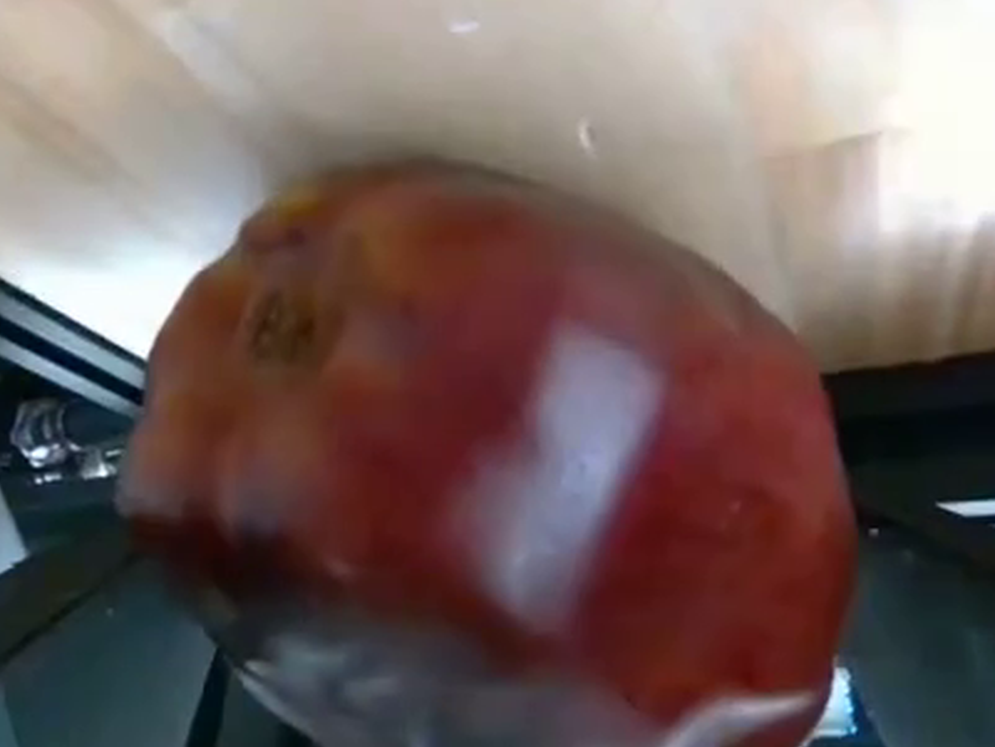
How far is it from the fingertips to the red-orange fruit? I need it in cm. 4.9
